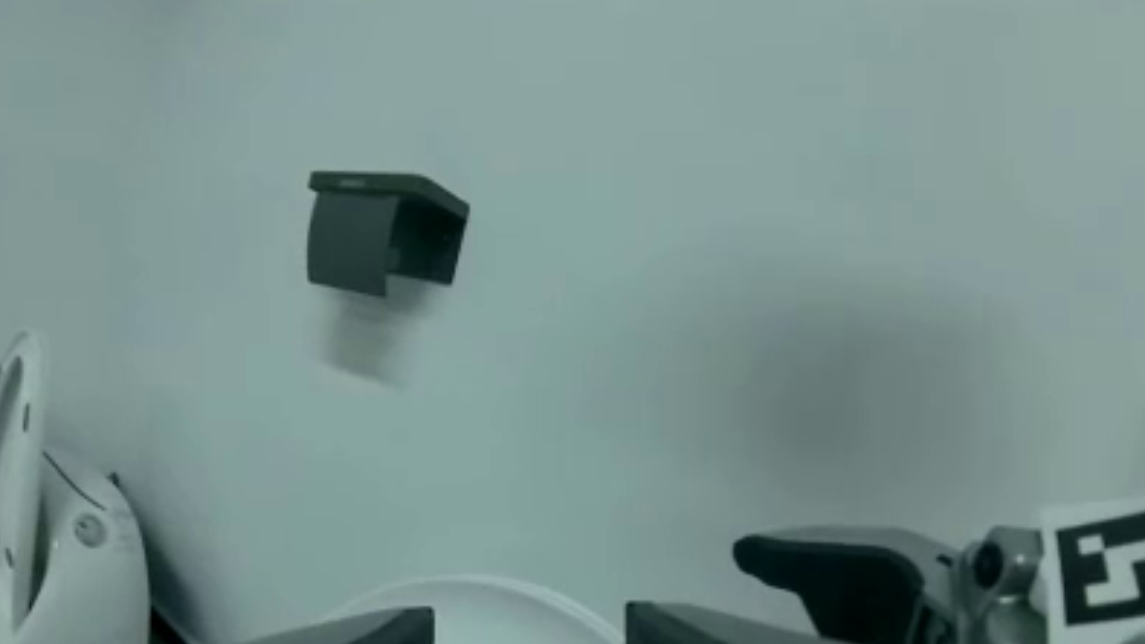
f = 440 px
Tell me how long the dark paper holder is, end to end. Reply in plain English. Maybe 19.0 centimetres.
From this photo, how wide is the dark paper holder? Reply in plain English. I'd estimate 13.4 centimetres.
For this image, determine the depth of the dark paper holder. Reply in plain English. That's 45.0 centimetres.
